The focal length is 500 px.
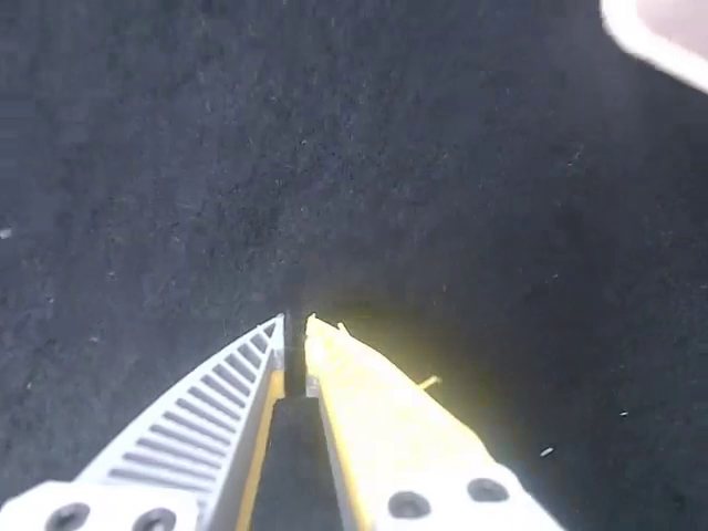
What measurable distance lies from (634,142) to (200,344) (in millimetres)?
152

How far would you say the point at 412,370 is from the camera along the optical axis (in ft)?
0.50

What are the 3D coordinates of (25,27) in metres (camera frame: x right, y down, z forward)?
(-0.095, -0.070, 0.151)

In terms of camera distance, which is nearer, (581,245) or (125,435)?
(125,435)

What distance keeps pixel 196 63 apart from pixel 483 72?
90 mm

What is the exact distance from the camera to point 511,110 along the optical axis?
0.531ft

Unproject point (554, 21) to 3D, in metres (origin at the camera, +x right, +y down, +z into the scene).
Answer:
(0.069, -0.077, 0.165)

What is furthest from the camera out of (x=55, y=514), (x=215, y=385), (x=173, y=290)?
(x=173, y=290)

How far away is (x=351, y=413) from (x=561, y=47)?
139 mm

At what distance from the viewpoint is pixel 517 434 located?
0.15 meters

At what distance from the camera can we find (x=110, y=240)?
0.491 feet

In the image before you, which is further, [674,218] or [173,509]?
[674,218]

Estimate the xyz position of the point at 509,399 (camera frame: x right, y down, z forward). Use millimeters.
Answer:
(51, 43, 155)

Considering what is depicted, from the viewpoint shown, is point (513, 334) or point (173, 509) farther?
point (513, 334)

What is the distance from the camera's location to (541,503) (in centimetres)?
15.2

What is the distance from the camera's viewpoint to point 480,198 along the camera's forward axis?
159 mm

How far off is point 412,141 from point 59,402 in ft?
0.43

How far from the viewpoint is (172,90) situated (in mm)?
153

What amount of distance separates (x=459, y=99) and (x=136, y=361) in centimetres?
12.7

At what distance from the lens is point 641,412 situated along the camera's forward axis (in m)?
0.16

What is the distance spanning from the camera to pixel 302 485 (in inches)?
5.39

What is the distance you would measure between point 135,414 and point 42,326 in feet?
0.12

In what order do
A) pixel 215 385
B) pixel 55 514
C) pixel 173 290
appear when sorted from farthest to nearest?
pixel 173 290 → pixel 215 385 → pixel 55 514
